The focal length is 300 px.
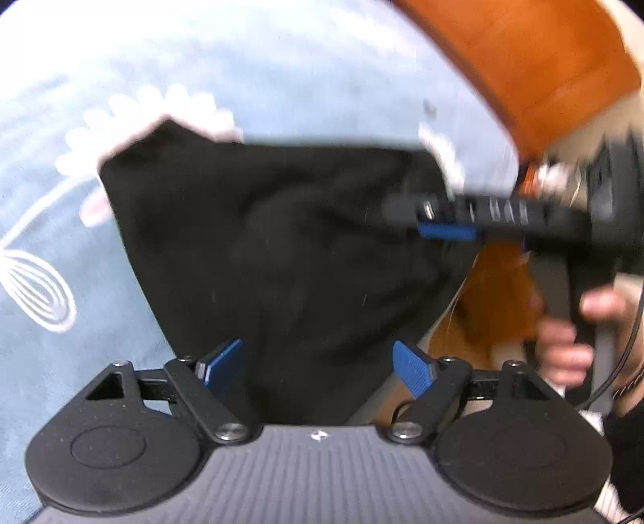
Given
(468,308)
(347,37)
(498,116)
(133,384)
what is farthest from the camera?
(468,308)

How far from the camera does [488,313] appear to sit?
877 mm

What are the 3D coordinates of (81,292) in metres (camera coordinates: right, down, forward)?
(-0.145, 0.013, 0.138)

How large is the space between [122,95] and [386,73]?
0.378 metres

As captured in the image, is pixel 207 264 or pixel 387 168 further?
pixel 387 168

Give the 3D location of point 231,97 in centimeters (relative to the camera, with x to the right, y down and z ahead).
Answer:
(-8.1, -15.6, 22.8)

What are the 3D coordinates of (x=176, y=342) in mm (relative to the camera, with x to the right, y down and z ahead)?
(-82, 40, 153)

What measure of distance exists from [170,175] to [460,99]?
0.623 m

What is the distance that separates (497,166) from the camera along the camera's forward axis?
0.506 m

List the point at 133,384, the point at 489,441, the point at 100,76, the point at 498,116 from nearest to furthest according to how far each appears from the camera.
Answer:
the point at 489,441 → the point at 133,384 → the point at 100,76 → the point at 498,116

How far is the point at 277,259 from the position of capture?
198 mm

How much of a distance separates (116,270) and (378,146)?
0.245 metres

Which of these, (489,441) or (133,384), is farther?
(133,384)

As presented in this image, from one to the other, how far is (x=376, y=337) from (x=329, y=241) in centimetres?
8.0

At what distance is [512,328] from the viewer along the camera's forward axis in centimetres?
82.5

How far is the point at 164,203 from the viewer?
16.7 centimetres

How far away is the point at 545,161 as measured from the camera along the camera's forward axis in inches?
25.60

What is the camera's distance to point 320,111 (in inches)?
10.94

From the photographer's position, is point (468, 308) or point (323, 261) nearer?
point (323, 261)

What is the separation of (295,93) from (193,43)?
0.128 m

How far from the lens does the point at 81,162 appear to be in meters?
0.151

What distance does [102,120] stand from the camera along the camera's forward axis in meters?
0.164

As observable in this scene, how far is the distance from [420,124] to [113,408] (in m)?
0.452
